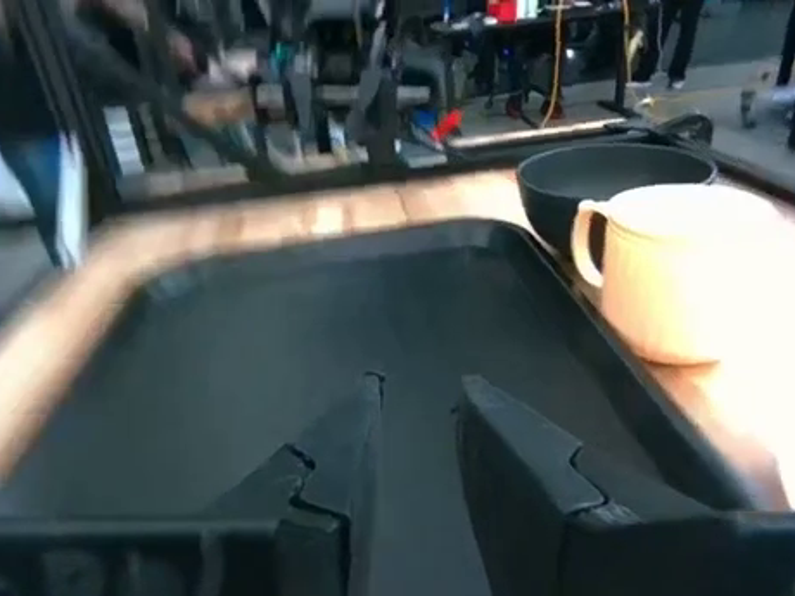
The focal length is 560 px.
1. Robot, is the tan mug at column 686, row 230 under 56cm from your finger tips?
yes
